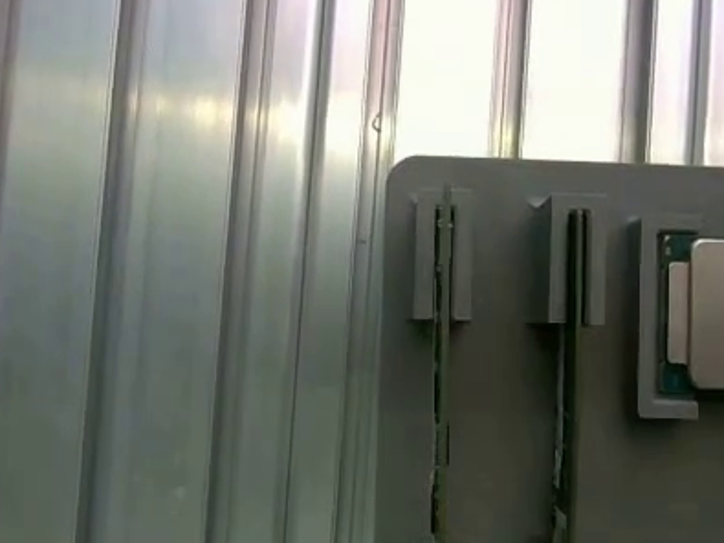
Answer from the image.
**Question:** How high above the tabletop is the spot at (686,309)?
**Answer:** 0.8 inches

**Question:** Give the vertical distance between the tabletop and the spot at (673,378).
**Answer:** 0.7 inches

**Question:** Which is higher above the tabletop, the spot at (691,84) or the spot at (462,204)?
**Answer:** the spot at (462,204)

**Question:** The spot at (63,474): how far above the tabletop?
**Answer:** 0.0 inches

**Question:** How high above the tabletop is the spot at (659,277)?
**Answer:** 0.7 inches

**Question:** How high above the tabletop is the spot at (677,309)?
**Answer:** 0.8 inches

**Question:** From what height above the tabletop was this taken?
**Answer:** 8.8 inches

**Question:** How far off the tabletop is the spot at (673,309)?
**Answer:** 0.8 inches

